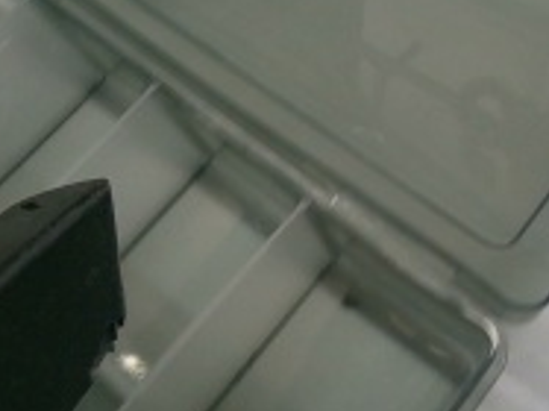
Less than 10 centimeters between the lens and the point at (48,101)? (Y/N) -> N.
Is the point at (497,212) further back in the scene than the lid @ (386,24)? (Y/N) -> N.
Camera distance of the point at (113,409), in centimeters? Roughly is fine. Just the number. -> 17
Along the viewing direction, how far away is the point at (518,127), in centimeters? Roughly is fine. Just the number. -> 17
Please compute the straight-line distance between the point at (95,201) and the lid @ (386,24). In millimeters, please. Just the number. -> 136
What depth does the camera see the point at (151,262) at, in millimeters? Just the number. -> 185
